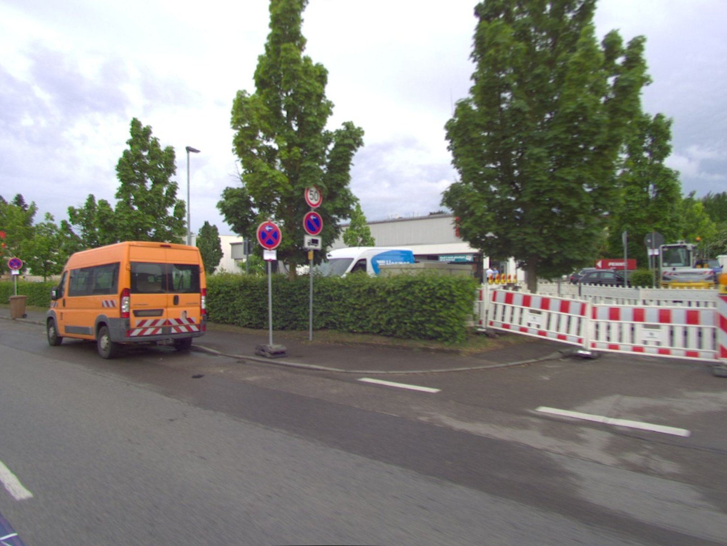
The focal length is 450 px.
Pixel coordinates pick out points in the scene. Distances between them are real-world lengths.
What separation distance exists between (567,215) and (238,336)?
9.46 meters

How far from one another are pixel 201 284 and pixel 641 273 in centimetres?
1969

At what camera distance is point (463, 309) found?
32.6ft

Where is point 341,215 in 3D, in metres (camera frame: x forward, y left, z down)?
(12.87, 0.63, -1.59)

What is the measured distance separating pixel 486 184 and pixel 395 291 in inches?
130

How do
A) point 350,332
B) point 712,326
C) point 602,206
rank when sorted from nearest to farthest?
point 712,326, point 602,206, point 350,332

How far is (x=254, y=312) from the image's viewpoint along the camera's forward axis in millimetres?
13782

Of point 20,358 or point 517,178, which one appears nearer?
point 20,358

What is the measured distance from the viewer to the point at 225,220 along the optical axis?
1315 cm

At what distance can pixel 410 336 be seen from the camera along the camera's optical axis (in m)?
10.6

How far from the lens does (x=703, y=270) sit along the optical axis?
61.3 ft

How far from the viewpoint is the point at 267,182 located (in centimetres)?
1209

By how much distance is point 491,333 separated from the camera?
35.0 feet

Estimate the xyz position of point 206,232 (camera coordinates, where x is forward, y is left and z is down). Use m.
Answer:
(69.06, 24.47, -6.14)

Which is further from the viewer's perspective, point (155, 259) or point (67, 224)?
point (67, 224)

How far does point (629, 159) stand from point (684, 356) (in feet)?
13.6

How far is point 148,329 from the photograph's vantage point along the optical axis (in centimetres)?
943

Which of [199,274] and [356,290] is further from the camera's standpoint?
[356,290]

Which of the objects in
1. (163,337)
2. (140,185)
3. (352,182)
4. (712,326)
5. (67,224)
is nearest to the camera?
(712,326)

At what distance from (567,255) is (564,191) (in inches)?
54.9

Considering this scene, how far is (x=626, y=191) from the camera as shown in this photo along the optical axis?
33.4 ft

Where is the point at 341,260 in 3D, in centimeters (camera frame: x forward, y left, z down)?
(1607, 78, -44)

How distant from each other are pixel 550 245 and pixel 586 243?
2.36 feet
